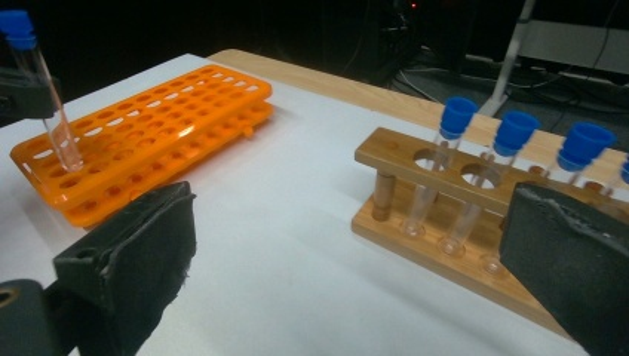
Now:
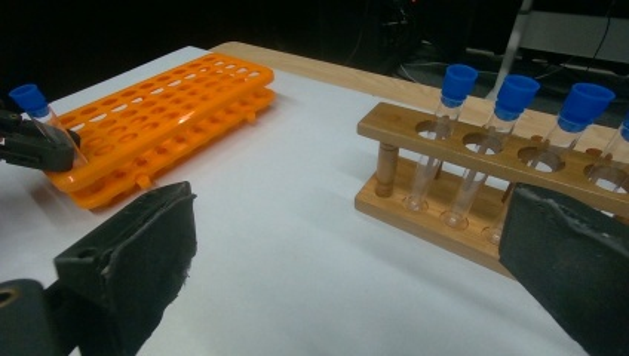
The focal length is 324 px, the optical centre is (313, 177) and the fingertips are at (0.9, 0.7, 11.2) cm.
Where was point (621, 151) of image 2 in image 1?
[620, 191]
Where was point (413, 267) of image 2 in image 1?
[408, 295]
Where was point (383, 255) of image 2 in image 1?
[379, 281]
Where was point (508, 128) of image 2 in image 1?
[507, 162]
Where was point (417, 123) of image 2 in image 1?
[415, 152]
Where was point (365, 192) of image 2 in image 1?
[362, 215]
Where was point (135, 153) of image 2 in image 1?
[131, 169]
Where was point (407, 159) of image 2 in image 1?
[405, 181]
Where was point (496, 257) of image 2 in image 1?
[491, 286]
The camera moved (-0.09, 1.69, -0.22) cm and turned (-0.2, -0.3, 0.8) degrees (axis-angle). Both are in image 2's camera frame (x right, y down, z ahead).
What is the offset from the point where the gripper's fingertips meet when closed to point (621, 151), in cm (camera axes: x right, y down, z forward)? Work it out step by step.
In image 1: (620, 191)
Lens distortion: small
Corrected for the turn = (620, 191) rotated by (0.2, 0.3, -0.8) degrees = (623, 186)
Disparity in y = 186 − 151 = 35 px
Pixels from centre = 186 − 177 = 9 px
Depth = (focal length × move down − pixels from centre × move ahead) / disparity = (324 × 1.69 − 9 × (-0.22)) / 35 = (547.56 − (-1.98)) / 35 = 549.54 / 35 = 15.7 cm
Right of the camera ≈ 15.1 cm
Down from the camera ≈ -1.3 cm
Offset = (right, down, depth) − fingertips = (15.1, -1.3, 15.7) − (0.9, 0.7, 11.2) = (14.2, -2.0, 4.5) cm
Between the fingers? no
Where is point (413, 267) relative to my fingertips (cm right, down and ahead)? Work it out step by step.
In image 1: (408, 295)
Lens distortion: small
Corrected for the turn = (408, 295) rotated by (0.2, 0.3, -0.8) degrees = (411, 293)
Disparity in y = 293 − 267 = 26 px
Pixels from centre = 293 − 177 = 116 px
Depth = (focal length × move down − pixels from centre × move ahead) / disparity = (324 × 1.69 − 116 × (-0.22)) / 26 = (547.56 − (-25.52)) / 26 = 573.08 / 26 = 22.0 cm
Right of the camera = (x − centre x) × depth / focal length = (413 − 313) × 22.0 / 324 = 6.8 cm
Down from the camera = (y − centre y) × depth / focal length = (267 − 177) × 22.0 / 324 = 6.1 cm
Offset = (right, down, depth) − fingertips = (6.8, 6.1, 22.0) − (0.9, 0.7, 11.2) = (5.9, 5.4, 10.8) cm
Between the fingers? no
